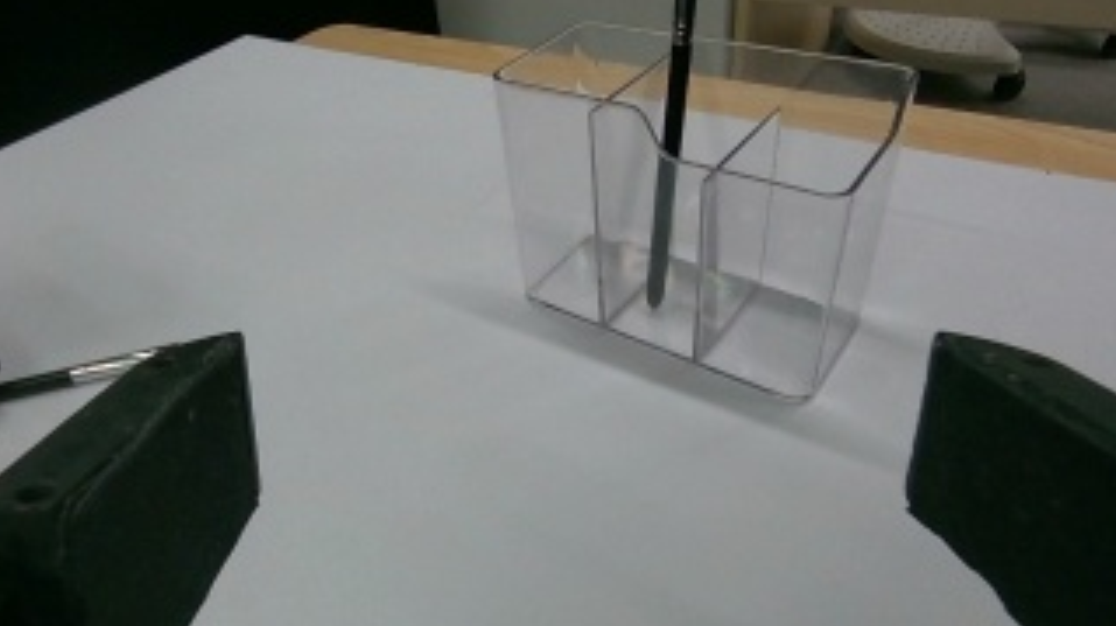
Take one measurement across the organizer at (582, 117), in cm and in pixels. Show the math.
Actual size ≈ 11.1 cm
Opposite edges: (643, 339), (713, 43)
Size in the image = √((713 - 643)² + (339 - 43)²) = 304 px
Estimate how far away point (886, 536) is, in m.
0.223
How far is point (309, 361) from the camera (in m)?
0.316
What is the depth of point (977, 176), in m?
0.365
